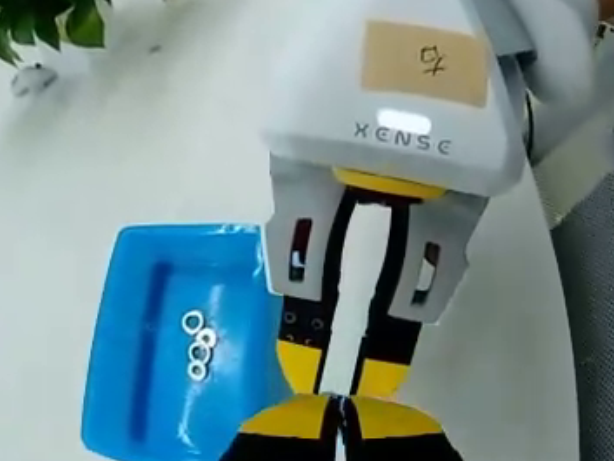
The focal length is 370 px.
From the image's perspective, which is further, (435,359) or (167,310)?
(167,310)

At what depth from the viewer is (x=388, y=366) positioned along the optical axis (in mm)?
153

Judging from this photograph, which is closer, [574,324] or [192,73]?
[574,324]

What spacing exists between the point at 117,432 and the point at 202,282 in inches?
5.49

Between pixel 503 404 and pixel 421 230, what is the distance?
0.571 ft

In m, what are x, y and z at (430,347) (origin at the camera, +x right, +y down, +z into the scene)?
(0.088, 0.085, 0.245)

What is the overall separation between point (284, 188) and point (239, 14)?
505mm

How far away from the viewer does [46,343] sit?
10.73 inches

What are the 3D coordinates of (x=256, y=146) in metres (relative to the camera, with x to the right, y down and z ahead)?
(-0.051, -0.082, 0.355)

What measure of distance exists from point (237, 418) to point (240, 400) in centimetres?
1.4

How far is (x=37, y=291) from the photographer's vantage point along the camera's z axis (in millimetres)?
301

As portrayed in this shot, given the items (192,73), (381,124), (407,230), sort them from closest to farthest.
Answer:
(381,124)
(407,230)
(192,73)

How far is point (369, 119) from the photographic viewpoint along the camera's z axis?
2.67 inches

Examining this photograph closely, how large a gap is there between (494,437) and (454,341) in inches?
3.15

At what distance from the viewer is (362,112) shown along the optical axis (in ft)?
0.22

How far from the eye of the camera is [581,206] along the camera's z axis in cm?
30.8

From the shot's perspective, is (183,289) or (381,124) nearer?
(381,124)

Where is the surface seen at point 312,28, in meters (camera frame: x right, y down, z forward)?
(0.000, -0.044, 0.072)

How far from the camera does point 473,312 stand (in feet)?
0.83

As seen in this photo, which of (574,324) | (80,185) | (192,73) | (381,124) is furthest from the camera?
(192,73)

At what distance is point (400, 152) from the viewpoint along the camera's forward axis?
0.224ft

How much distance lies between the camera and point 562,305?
243mm

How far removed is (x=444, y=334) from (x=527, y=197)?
0.519 ft
